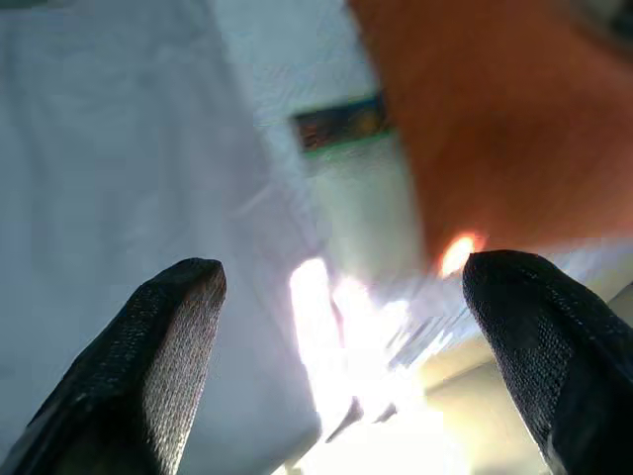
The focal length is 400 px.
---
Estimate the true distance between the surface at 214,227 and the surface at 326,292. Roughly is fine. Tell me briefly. roughly 13 cm
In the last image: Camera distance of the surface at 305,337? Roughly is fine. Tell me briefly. Somewhere near 34 cm.
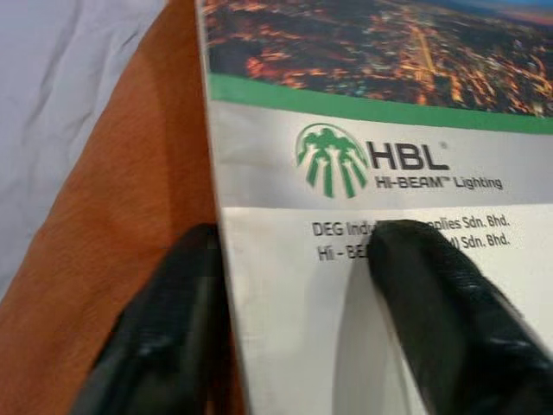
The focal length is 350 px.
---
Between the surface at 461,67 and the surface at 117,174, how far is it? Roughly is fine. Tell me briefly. Approximately 15 cm.
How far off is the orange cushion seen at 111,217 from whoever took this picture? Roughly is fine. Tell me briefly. 10 cm from the camera.
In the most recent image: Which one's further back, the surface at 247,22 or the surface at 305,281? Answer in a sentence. That would be the surface at 247,22.
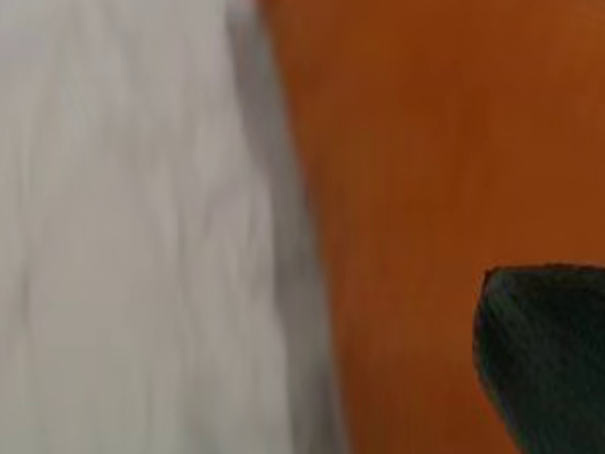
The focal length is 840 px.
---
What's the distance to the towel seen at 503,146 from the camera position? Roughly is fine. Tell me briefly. Depth: 30 cm.
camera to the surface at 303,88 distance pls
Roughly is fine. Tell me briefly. 38 cm.
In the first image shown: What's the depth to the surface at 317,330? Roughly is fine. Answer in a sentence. I'd say 35 cm.
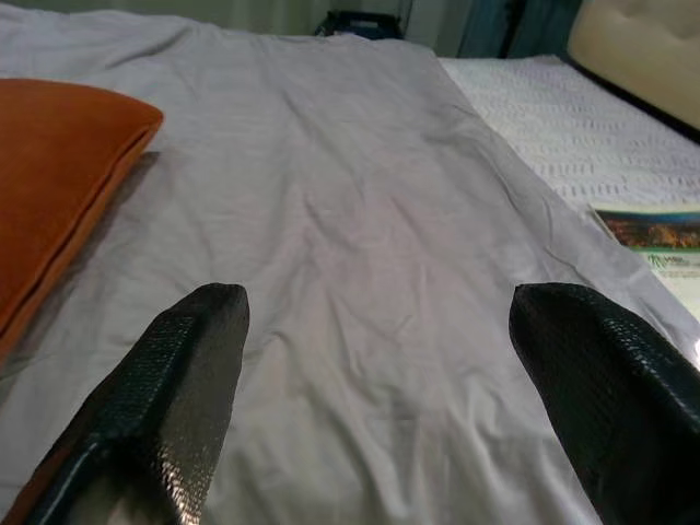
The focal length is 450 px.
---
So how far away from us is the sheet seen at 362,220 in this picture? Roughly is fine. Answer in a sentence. It's about 54 cm away.
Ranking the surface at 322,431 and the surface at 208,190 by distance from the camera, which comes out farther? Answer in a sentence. The surface at 208,190 is further away.
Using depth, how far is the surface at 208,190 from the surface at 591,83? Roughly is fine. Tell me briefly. Roughly 105 cm in a straight line.
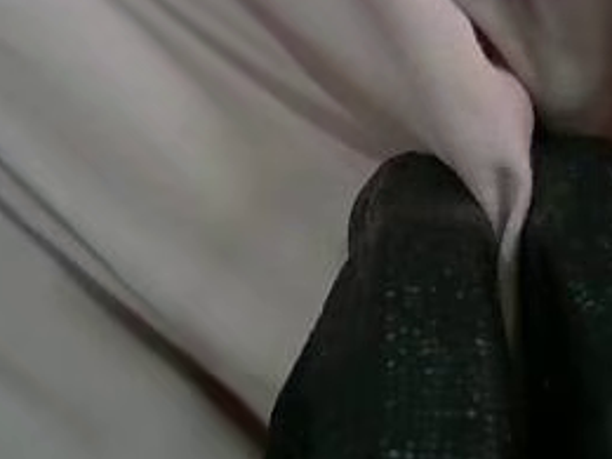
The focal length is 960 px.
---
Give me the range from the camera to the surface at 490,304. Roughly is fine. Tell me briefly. Roughly 7 cm from the viewpoint.
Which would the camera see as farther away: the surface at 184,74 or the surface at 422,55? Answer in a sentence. The surface at 184,74 is further.
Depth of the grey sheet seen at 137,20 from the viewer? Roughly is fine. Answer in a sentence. It's 13 cm away.
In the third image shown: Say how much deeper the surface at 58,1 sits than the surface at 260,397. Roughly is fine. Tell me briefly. 15 cm.
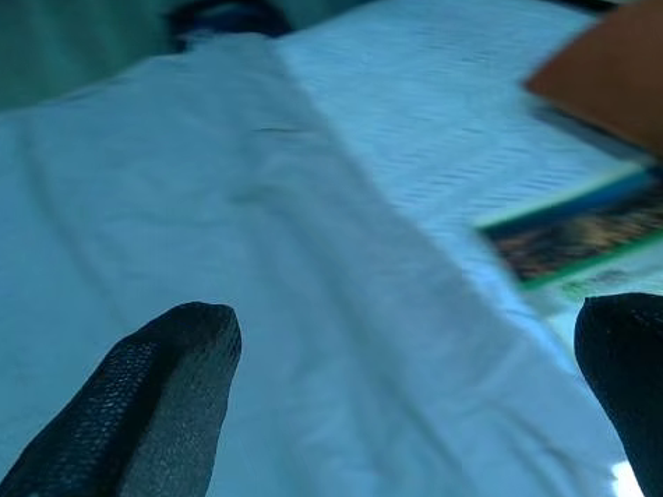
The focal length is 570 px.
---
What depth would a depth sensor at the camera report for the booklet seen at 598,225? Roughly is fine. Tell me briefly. Close to 51 cm.
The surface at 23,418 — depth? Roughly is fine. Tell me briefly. Maybe 47 cm.
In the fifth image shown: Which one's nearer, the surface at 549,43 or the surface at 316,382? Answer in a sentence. The surface at 316,382 is the nearer one.
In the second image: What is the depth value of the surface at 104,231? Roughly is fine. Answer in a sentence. The surface at 104,231 sits about 10 cm away.
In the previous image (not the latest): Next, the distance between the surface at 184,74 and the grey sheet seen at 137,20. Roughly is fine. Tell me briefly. 1 cm or so.
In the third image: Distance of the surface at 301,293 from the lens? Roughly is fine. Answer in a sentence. It's roughly 37 cm from the lens.
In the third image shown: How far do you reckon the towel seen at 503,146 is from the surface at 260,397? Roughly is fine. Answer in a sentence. It's about 13 cm.
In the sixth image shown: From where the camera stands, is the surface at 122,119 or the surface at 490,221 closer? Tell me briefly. The surface at 490,221, by the look of it.
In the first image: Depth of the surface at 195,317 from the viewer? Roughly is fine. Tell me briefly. Looks like 8 cm.
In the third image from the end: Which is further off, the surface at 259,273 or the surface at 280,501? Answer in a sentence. It would be the surface at 259,273.
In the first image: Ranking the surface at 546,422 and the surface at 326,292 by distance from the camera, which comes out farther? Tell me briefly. The surface at 326,292, by depth.
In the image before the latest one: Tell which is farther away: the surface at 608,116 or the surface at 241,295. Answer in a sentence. The surface at 241,295 is the farther one.
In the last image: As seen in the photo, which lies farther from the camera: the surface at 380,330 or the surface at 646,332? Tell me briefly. Farther: the surface at 380,330
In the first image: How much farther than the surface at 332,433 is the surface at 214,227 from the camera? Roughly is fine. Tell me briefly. Estimated 7 cm.
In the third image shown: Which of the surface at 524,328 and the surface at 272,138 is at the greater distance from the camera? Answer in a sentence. It would be the surface at 272,138.
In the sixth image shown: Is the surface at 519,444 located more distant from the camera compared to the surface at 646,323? yes
